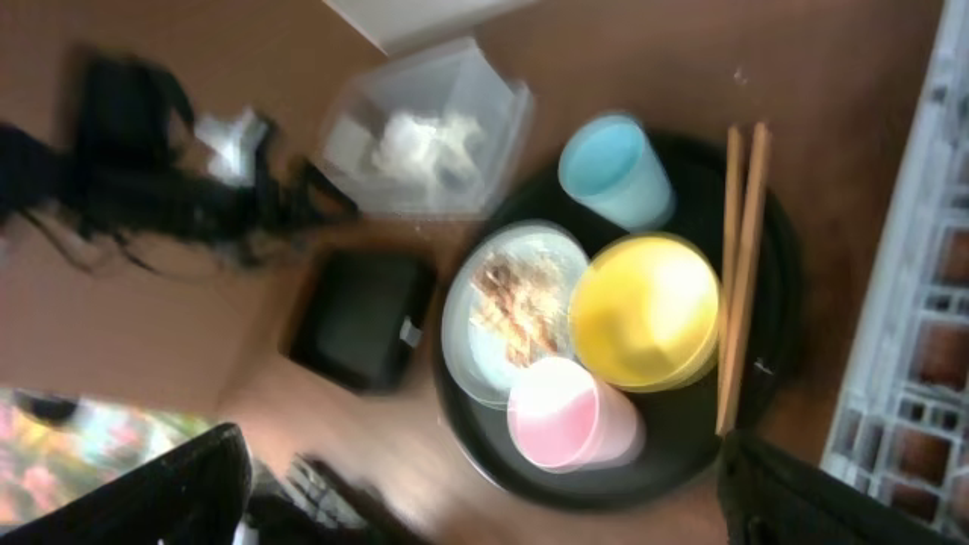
Want the chopsticks at <739, 273> closer to the image centre? Push it from which side, left or right?

Right

Which is safer from a crop that removes the top part of the photo, the chopsticks at <739, 273> or the pink cup at <568, 417>?

The pink cup

Suppose the picture is reflected across a vertical line. Would the pink cup at <568, 417> then sit to the right or left of the chopsticks at <739, 273>?

Right

